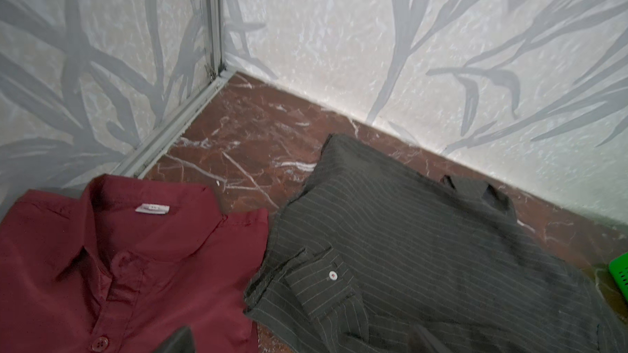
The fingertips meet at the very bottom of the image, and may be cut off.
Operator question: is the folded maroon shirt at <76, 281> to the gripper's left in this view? Yes.
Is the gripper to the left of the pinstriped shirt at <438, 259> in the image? Yes.
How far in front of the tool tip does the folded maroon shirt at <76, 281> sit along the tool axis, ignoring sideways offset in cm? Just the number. 11.6
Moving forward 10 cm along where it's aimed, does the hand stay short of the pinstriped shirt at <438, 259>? Yes.
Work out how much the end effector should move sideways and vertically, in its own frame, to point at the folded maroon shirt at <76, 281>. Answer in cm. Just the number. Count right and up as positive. (-21.9, -7.6)
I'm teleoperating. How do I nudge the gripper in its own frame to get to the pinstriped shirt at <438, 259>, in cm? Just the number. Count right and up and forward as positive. (23.4, -16.2, 25.1)
